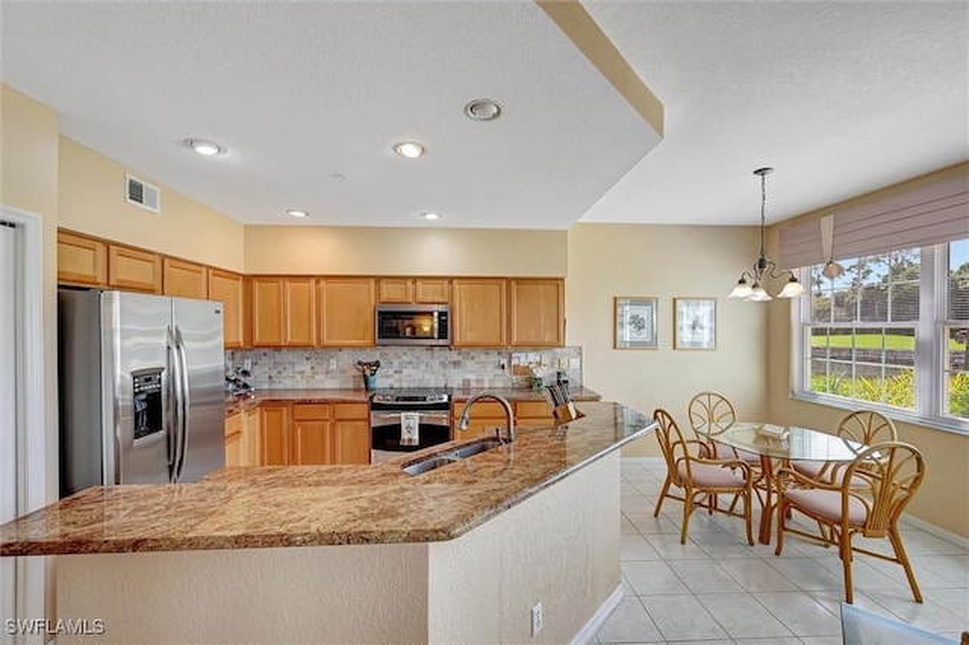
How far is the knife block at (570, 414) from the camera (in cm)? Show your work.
Edges: (555, 423), (584, 413)
Real span ≈ 19.2 cm
Apparent span = √((584 − 555)² + (423 − 413)²) = 31 px
Focal length ≈ 410 px
Depth = focal length × real span / apparent span = 410 × 19.2 / 31 = 253.9 cm
